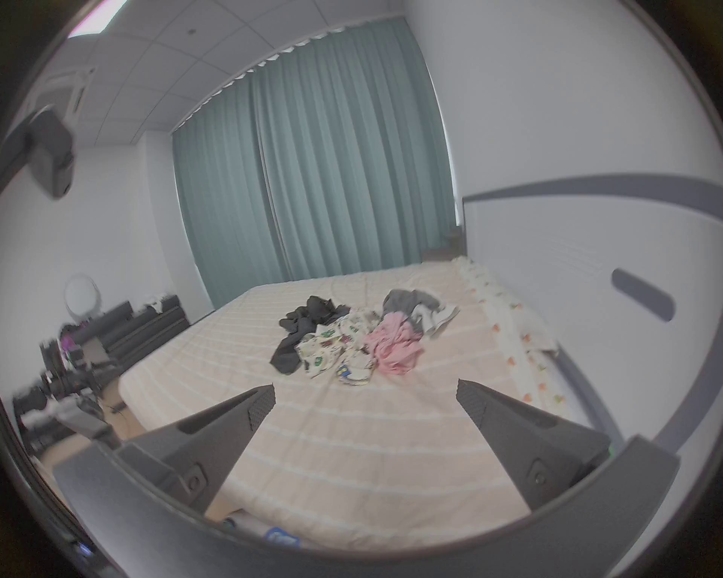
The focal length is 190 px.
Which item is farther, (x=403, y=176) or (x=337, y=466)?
(x=403, y=176)

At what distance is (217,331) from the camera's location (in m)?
0.99

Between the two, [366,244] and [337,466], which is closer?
[337,466]

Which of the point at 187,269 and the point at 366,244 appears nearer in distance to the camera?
the point at 366,244

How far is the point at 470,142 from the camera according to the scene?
84.9 centimetres

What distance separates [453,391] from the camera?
1.305 feet

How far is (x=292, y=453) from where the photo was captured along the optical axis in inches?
12.83

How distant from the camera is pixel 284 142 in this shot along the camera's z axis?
151.9cm

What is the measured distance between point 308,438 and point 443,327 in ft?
1.48

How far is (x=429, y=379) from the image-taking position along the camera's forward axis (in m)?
0.45

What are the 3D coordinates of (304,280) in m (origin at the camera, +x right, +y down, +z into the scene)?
(-0.493, -0.070, 1.660)

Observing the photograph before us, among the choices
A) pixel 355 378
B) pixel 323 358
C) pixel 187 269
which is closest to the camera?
pixel 355 378

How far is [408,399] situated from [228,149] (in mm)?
2693

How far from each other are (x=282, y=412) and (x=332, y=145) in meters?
1.89

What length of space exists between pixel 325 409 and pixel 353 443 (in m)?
0.12

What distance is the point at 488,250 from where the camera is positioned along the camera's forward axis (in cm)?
87.0

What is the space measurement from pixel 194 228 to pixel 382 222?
8.283 ft

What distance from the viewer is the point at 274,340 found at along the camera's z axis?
0.80 metres

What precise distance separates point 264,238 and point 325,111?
1388 millimetres

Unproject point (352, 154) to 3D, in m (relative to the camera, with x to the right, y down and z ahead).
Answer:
(-0.069, -1.153, 1.468)

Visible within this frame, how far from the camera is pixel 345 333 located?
2.111 feet

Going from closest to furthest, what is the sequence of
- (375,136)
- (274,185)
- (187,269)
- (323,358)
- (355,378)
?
(355,378), (323,358), (375,136), (274,185), (187,269)

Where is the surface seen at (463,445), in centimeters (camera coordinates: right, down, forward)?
(19.2, 29.3, 27.7)
